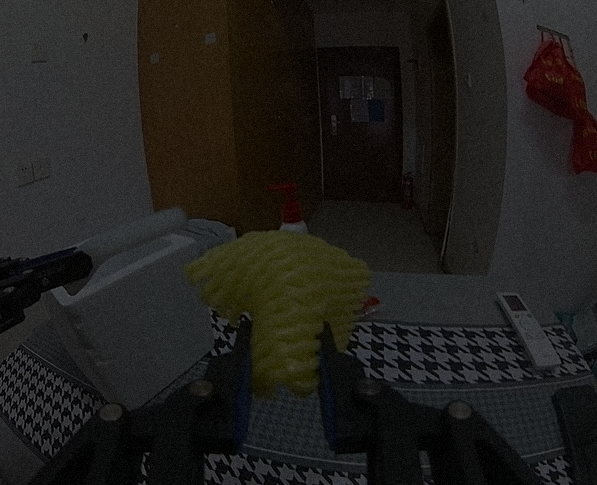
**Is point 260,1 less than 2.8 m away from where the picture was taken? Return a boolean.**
True

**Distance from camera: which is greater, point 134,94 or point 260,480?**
Point 134,94, by depth.

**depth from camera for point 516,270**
1.20 m or so.

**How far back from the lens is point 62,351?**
Depth: 0.36 m.

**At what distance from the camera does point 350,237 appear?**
It's 2.79 m away.

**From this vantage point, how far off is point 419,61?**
It's roughly 2.69 m from the lens.

